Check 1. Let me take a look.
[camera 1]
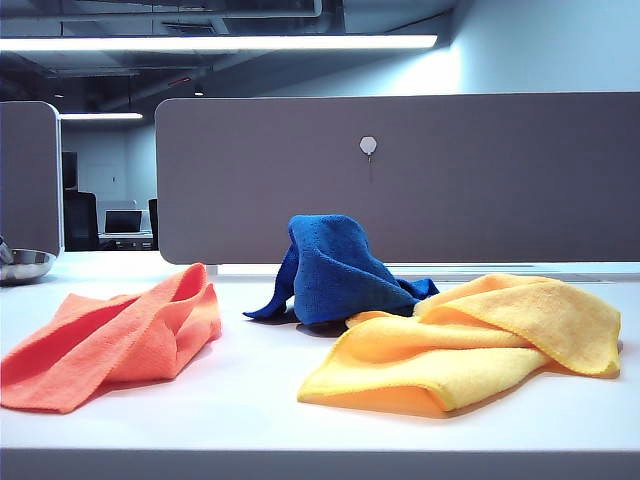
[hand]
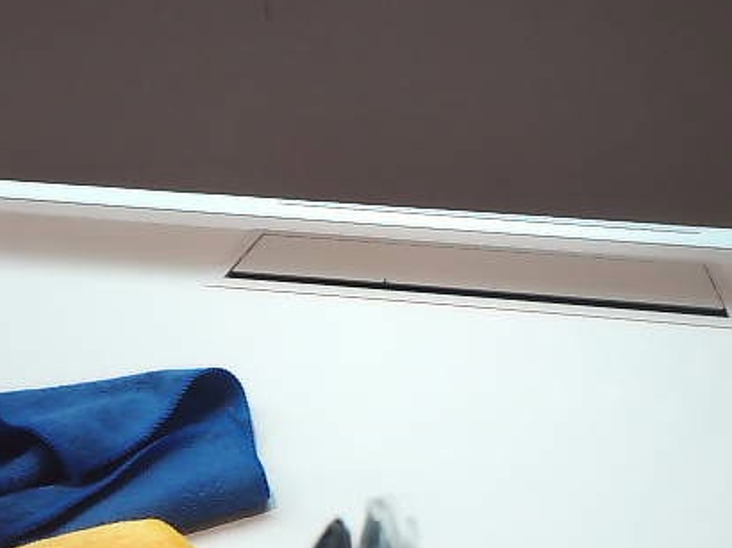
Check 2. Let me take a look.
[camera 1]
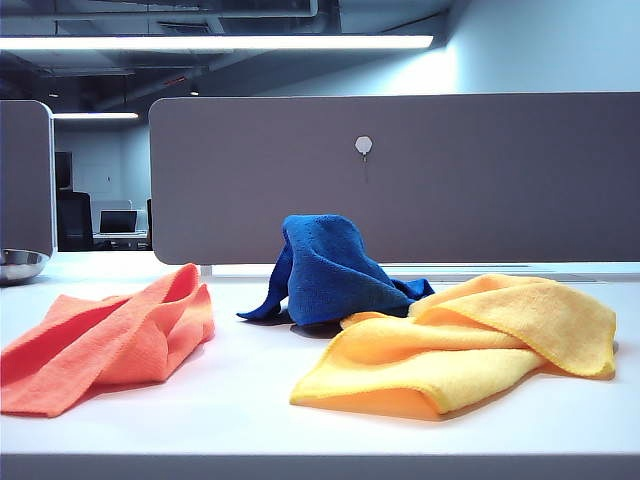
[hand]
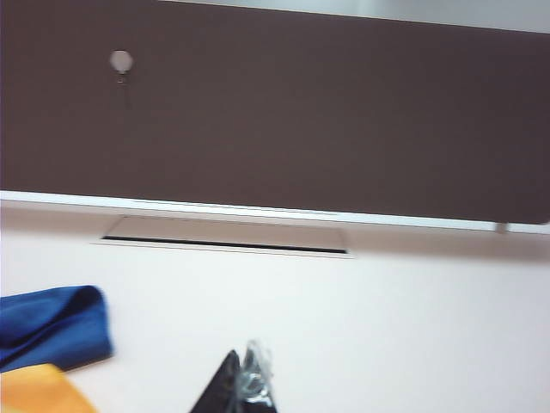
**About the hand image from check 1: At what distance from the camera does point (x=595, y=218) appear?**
0.685 m

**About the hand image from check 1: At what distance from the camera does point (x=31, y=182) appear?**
0.775 m

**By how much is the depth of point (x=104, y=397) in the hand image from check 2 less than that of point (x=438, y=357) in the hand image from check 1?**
0.202 m

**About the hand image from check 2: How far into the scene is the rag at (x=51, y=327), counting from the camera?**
0.375 m

